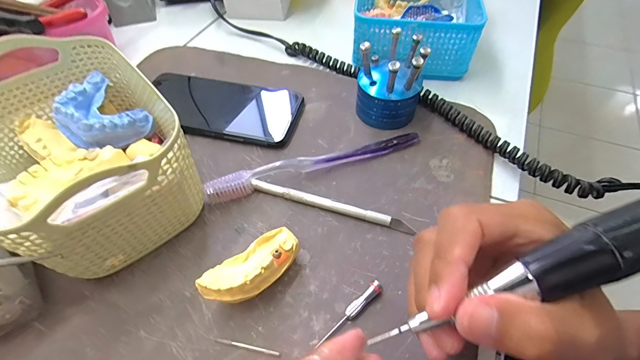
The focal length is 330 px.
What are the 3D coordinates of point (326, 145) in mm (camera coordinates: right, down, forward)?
(7, -31, 303)

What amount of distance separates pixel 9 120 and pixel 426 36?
1.196ft

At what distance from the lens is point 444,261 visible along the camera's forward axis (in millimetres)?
133

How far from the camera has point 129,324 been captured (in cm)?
21.3

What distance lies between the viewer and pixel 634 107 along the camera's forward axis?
5.362 ft

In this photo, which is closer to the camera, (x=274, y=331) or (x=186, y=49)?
(x=274, y=331)

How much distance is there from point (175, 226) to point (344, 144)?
0.155 meters

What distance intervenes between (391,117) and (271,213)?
139 millimetres

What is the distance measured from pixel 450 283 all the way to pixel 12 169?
12.94 inches

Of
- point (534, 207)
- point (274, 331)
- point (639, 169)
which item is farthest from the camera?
point (639, 169)

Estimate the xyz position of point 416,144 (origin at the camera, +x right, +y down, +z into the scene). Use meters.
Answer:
(0.088, -0.032, 0.299)

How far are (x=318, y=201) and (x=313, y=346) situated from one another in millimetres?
104

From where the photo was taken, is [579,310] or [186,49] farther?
[186,49]

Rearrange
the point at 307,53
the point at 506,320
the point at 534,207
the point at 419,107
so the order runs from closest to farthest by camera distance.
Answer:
1. the point at 506,320
2. the point at 534,207
3. the point at 419,107
4. the point at 307,53

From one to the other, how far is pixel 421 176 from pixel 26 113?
0.323 m

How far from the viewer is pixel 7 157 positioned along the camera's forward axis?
0.878 feet

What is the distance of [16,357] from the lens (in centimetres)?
20.4

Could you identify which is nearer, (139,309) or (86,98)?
(139,309)

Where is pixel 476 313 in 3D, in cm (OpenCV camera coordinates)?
(5.8, 5.0, 11.9)

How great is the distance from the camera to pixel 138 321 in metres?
0.214

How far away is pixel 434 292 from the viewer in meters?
0.129

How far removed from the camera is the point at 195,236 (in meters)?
0.251

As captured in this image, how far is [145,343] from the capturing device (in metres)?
0.205
